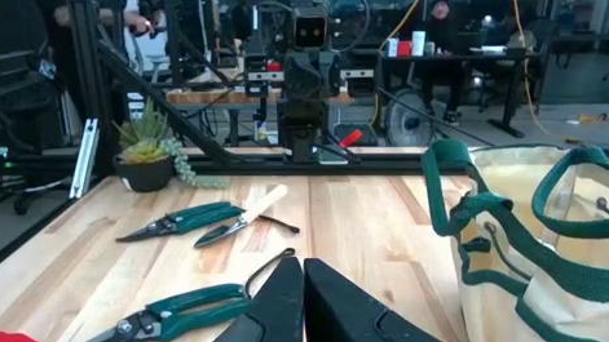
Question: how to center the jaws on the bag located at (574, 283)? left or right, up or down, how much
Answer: That's 152 mm right and 60 mm down.

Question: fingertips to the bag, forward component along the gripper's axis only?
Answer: Roughly 99 mm.

